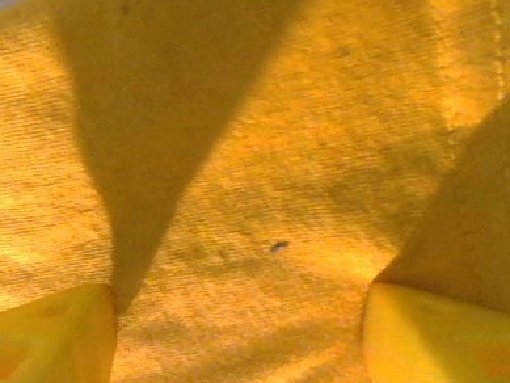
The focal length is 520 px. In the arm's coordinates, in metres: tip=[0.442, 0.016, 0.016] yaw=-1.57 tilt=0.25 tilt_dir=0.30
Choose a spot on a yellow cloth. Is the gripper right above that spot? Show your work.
Yellow cloth: at (274, 110)
Spot straight below the gripper: (241, 310)
Offset right in the picture ~ 0.006 m
Offset up in the picture ~ 0.038 m
Picture right, in the arm's axes = (cos(yaw), sin(yaw)) = (cos(-1.57), sin(-1.57)) = (0.001, -1.000)
Picture up, in the arm's axes = (-sin(yaw), cos(yaw)) = (1.000, 0.001)
Move = offset right * picture right + offset up * picture up = 0.006 * (0.001, -1.000) + 0.038 * (1.000, 0.001) = (0.038, -0.006) m
New position = tip + move = (0.442, 0.016) + (0.038, -0.006) = (0.480, 0.010) m
Distance to move = sqrt(0.038**2 + (-0.006)**2) = 0.038 m
Lined up (within 0.02 m)? 0.038 >= 0.02, so no
